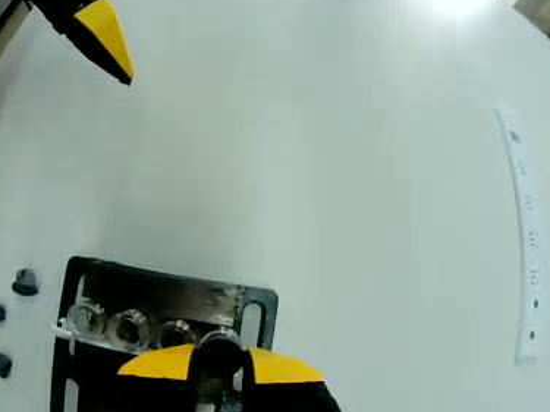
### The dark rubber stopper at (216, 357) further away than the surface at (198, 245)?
no

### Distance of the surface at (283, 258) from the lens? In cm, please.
20.2 centimeters

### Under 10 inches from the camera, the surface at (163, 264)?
yes

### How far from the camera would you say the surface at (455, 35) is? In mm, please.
341 millimeters

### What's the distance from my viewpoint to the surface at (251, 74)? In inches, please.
9.4 inches

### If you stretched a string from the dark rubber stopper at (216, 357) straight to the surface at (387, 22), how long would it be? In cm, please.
37.1 centimeters

